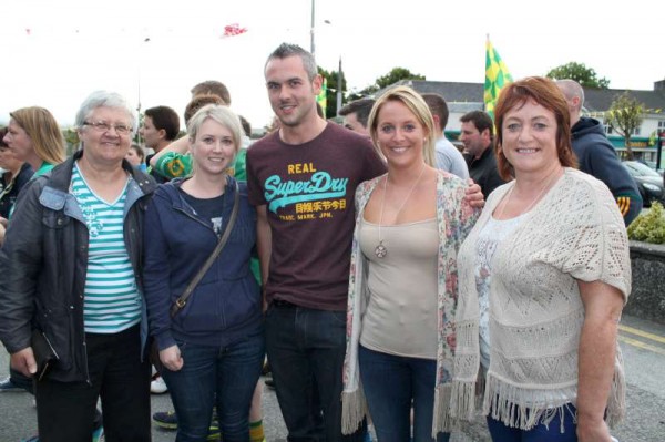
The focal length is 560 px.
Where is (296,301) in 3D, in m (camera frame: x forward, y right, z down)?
(2.74, -0.18, 0.40)

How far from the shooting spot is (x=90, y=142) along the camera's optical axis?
2.70 m

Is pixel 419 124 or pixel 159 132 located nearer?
pixel 419 124

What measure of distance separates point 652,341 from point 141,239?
489cm

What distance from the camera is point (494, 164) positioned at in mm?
5699

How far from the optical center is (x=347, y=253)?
2.80 metres

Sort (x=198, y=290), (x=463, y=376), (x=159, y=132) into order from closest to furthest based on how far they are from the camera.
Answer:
1. (x=463, y=376)
2. (x=198, y=290)
3. (x=159, y=132)

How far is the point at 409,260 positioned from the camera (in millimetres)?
2518

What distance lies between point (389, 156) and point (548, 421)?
130 cm

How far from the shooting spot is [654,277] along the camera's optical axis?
5.84m

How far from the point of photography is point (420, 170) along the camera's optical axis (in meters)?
2.67

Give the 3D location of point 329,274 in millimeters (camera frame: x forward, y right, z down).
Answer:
(2752, -14, 261)

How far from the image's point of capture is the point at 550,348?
197 centimetres

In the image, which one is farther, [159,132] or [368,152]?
[159,132]

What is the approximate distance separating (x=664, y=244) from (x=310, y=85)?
5.08 metres

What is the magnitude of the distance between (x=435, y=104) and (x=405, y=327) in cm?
348

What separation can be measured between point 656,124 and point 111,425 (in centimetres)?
7405

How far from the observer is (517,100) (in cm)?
215

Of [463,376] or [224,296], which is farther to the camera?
[224,296]

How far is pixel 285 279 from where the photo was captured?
280cm

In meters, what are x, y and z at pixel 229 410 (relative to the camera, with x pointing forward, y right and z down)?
(2.82, -0.52, 0.96)

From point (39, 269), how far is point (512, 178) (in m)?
2.25

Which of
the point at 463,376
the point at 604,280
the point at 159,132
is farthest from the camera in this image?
the point at 159,132
